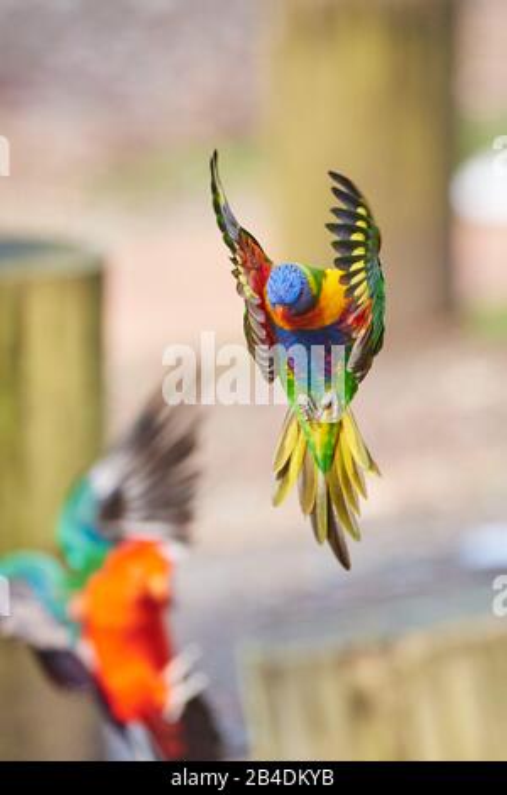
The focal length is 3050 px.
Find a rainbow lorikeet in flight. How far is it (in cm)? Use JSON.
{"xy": [320, 379], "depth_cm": 171.5}
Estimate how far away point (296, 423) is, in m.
1.724
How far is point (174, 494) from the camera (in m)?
2.311
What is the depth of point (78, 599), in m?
2.533
